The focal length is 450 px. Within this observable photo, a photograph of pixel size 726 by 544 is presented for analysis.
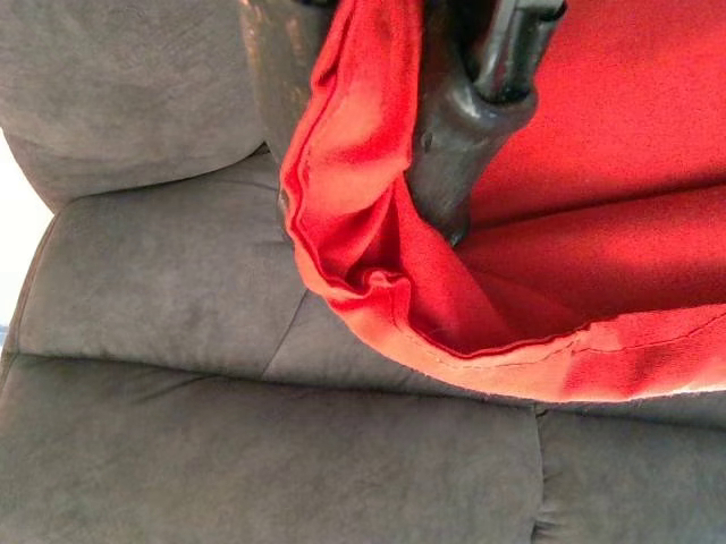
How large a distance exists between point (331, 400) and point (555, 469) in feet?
1.132

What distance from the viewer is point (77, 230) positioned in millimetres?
506

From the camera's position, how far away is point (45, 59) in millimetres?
361

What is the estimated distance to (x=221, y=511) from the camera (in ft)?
1.498

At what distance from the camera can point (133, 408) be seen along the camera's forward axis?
46.4 cm

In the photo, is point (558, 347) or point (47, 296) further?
point (47, 296)

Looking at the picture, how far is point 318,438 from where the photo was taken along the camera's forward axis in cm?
50.4

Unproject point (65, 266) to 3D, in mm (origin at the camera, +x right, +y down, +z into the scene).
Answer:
(-335, -6, 495)

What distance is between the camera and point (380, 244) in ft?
0.215

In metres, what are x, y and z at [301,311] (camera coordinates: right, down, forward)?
(-0.076, 0.047, 0.537)

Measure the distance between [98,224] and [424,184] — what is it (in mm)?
540

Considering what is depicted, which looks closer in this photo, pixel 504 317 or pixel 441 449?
pixel 504 317

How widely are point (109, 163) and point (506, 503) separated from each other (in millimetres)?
621

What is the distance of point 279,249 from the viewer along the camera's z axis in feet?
1.743

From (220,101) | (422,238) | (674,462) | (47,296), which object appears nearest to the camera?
(422,238)

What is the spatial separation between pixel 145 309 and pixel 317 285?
0.483 m

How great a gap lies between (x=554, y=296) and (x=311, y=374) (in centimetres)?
48.5

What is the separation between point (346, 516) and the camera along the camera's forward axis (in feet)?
1.615

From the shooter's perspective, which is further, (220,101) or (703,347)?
(220,101)

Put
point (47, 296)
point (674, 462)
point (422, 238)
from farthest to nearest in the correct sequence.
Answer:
1. point (674, 462)
2. point (47, 296)
3. point (422, 238)

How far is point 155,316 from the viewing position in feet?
1.605

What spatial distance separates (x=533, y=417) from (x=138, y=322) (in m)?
0.540

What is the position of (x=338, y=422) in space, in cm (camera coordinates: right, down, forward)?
(-3.0, 17.5, 52.1)
